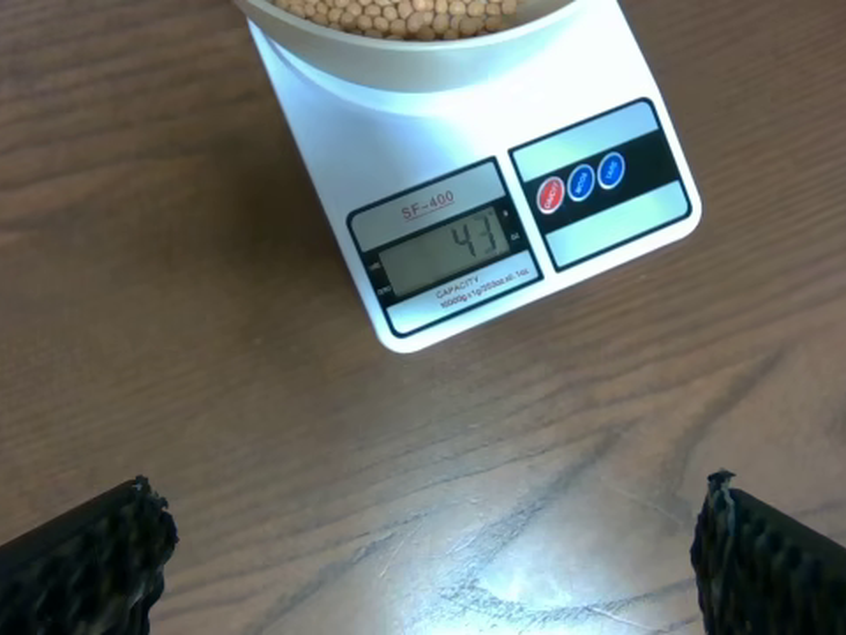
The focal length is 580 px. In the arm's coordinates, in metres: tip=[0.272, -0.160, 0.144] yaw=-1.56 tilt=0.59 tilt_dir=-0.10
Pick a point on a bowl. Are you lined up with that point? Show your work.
Bowl: at (390, 64)
Where the gripper would land: (407, 443)
Offset right in the image ≈ -0.009 m
Offset up in the image ≈ 0.116 m
Image right, in the arm's axes = (cos(yaw), sin(yaw)) = (cos(-1.56), sin(-1.56)) = (0.011, -1.000)
Image up, in the arm's axes = (-sin(yaw), cos(yaw)) = (1.000, 0.011)
Move = offset right · image right + offset up · image up = -0.009 · (0.011, -1.000) + 0.116 · (1.000, 0.011) = (0.116, 0.010) m
Target = tip + move = (0.272, -0.160) + (0.116, 0.010) = (0.388, -0.150) m
Length of the move = √(0.116² + 0.010²) = 0.116 m
Lined up (within 0.02 m)? 0.116 ≥ 0.02, so no
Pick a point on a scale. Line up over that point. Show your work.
Scale: at (508, 184)
Where the gripper would land: (407, 443)
Offset right in the image ≈ 0.040 m
Offset up in the image ≈ 0.108 m
Image right, in the arm's axes = (cos(yaw), sin(yaw)) = (cos(-1.56), sin(-1.56)) = (0.011, -1.000)
Image up, in the arm's axes = (-sin(yaw), cos(yaw)) = (1.000, 0.011)
Move = offset right · image right + offset up · image up = 0.040 · (0.011, -1.000) + 0.108 · (1.000, 0.011) = (0.108, -0.039) m
Target = tip + move = (0.272, -0.160) + (0.108, -0.039) = (0.380, -0.199) m
Length of the move = √(0.108² + (-0.039)²) = 0.115 m
Lined up already (within 0.02 m)? 0.115 ≥ 0.02, so no
